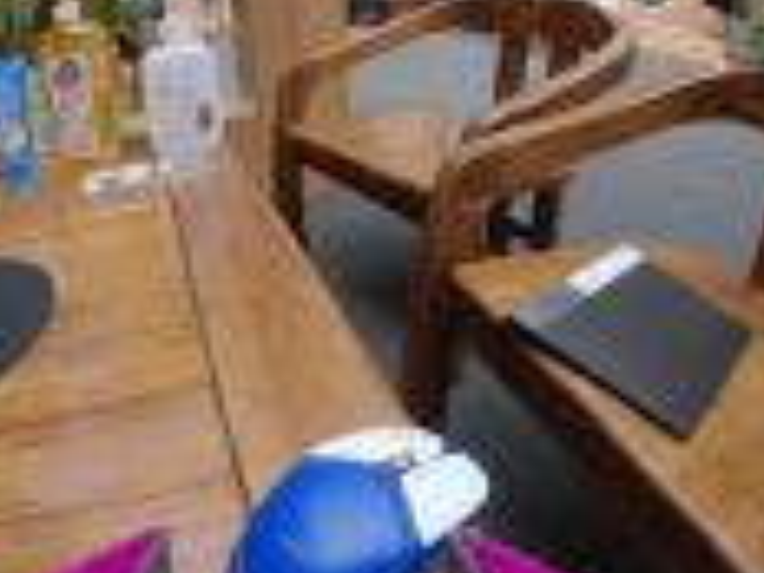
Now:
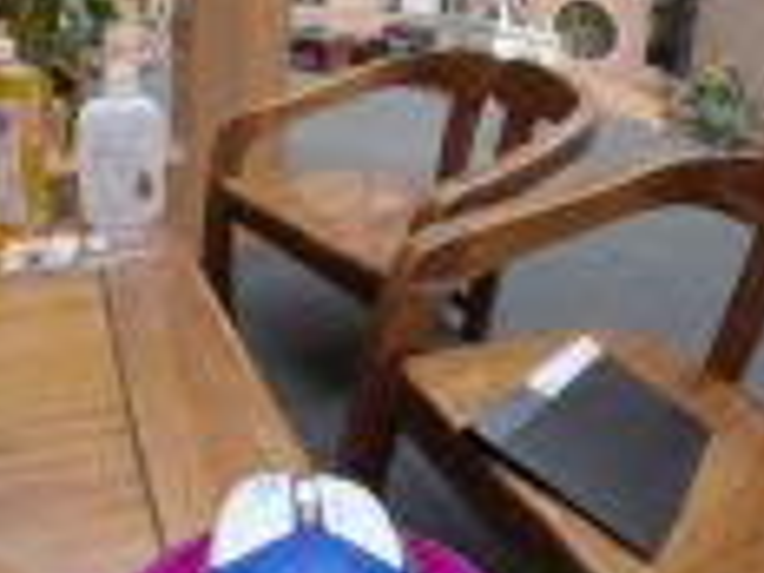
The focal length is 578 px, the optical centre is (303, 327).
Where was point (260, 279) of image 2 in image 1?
[332, 222]
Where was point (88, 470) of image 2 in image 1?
[154, 320]
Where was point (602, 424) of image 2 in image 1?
[640, 319]
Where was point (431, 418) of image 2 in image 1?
[477, 314]
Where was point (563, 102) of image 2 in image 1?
[601, 32]
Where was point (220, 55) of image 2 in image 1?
[277, 12]
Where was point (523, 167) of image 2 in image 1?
[562, 91]
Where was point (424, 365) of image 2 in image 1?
[471, 269]
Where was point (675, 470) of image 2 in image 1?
[712, 364]
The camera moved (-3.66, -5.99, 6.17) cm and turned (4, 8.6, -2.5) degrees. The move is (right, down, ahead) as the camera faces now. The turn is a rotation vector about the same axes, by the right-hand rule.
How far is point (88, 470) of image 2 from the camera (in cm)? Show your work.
In image 1: (154, 320)
Lens distortion: too large to triangulate
Depth: about 28.0 cm
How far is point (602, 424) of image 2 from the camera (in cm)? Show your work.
In image 1: (640, 319)
Lens distortion: too large to triangulate
Depth: about 57.4 cm
